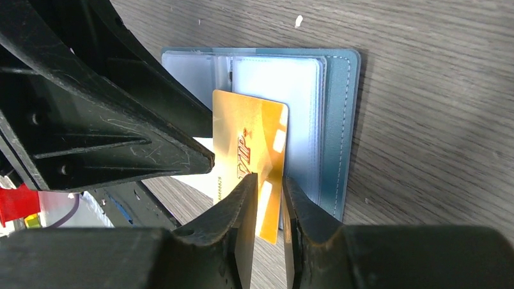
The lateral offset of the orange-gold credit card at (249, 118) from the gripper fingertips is one centimetre to the left.
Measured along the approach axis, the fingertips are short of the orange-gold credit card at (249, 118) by three centimetres.
